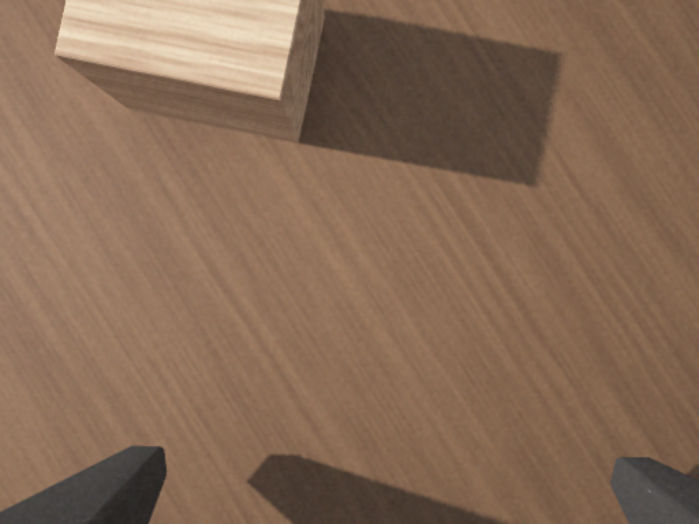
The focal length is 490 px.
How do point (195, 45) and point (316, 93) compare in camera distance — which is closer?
point (195, 45)

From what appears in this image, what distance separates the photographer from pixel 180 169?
121 mm

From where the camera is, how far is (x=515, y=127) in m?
0.121

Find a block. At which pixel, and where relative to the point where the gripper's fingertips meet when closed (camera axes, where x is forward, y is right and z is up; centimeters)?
(200,57), offset (-1.6, -3.7, 8.3)

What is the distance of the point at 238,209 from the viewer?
0.396ft

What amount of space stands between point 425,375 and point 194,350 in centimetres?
5.7

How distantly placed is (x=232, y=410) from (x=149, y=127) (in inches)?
2.88

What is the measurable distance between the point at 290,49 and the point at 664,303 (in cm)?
10.5

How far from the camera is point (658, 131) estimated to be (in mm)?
121

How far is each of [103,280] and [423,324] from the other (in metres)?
0.080

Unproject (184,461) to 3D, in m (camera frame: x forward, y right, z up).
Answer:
(0.119, -0.040, -0.049)

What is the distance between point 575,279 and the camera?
0.393 ft

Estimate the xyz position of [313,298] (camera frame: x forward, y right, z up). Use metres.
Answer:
(0.120, -0.009, -0.009)

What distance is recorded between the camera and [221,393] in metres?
0.120

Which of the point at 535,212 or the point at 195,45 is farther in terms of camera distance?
the point at 535,212

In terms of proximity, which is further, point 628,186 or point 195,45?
point 628,186

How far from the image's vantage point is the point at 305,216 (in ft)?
0.396

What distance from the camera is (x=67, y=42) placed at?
92 millimetres
